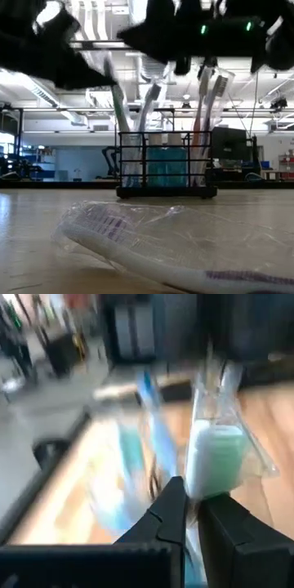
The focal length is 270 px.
Query: I need to know if the point at (287, 560) is closer than 0.9 in to the camera.
Result: No
Query: distance from the point at (287, 560) to the point at (134, 557) in inches? No need to be exact.
Result: 1
Query: Does the point at (163, 507) or the point at (134, 557) sit farther from the camera?
Result: point at (163, 507)
